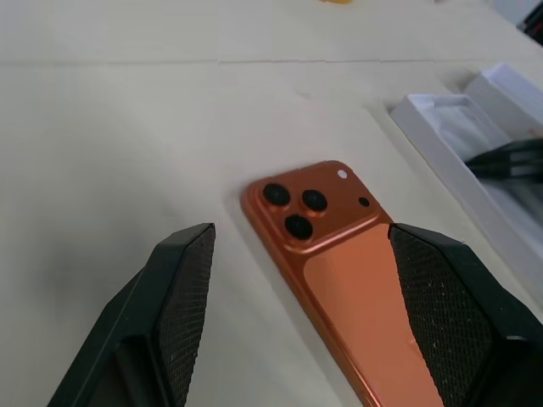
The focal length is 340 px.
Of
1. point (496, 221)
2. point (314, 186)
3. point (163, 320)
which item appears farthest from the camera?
point (496, 221)

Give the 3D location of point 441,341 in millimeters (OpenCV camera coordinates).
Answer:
(37, 30, 73)

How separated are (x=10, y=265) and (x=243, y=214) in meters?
0.091

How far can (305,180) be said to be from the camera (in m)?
0.179

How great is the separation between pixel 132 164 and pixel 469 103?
33.9cm

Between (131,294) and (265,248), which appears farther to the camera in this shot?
(265,248)

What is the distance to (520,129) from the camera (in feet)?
1.099

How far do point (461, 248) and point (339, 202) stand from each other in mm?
105

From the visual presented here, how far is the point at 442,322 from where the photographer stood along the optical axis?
0.073m

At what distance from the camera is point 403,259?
9.5 cm

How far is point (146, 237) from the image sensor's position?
0.136 meters

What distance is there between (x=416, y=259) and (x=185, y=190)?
0.106m

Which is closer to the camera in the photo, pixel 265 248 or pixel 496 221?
pixel 265 248

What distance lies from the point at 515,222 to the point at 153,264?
0.261 metres

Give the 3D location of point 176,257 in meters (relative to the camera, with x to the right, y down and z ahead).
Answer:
(-0.021, 0.012, 0.074)

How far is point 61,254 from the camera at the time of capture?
0.119 m

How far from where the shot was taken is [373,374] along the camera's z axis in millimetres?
133

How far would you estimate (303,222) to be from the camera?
0.161 meters

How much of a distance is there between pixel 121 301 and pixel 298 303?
9.4cm

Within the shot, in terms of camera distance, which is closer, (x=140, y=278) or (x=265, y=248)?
(x=140, y=278)

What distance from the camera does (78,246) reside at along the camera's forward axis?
123mm

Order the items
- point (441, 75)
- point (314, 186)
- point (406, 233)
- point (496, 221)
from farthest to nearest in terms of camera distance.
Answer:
point (441, 75) > point (496, 221) > point (314, 186) > point (406, 233)

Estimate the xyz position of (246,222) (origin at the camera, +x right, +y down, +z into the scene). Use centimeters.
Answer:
(-1.2, 0.9, 16.0)
